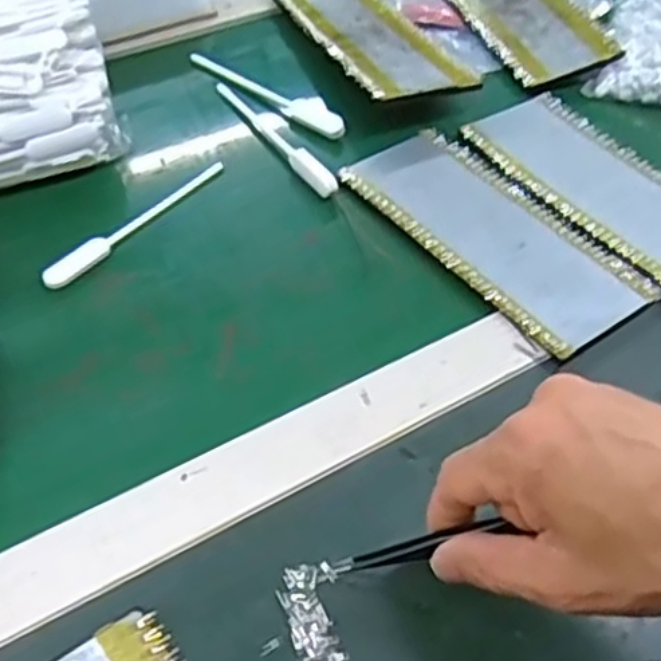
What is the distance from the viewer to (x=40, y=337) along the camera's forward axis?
1.549 ft

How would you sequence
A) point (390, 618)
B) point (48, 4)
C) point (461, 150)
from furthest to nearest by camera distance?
point (461, 150) → point (48, 4) → point (390, 618)

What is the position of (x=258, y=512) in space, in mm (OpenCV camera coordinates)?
(-34, 85, 399)

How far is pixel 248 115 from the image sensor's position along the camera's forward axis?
0.611 m

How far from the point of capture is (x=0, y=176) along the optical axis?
529mm

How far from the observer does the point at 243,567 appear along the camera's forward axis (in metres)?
0.379

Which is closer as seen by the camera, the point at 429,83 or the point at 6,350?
the point at 6,350

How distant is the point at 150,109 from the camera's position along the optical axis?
61.5 cm

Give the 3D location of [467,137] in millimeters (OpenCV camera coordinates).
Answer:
(95, -134, 598)

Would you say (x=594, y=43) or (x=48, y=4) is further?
(x=594, y=43)

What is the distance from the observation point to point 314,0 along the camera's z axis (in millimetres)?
685

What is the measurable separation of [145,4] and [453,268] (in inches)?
13.00

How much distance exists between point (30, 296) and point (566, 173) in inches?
13.99

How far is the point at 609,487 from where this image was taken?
11.12 inches

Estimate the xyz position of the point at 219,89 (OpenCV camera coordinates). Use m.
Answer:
(-0.082, -0.177, 0.632)

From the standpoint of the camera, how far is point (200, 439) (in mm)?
432

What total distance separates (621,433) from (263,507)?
17.8 cm

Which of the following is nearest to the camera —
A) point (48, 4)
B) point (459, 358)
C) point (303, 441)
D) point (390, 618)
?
point (390, 618)

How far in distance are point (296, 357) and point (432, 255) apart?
0.356 feet

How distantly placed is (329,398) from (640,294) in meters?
0.197

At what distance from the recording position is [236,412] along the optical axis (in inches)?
17.46

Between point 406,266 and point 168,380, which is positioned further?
point 406,266

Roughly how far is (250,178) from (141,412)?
0.632 feet
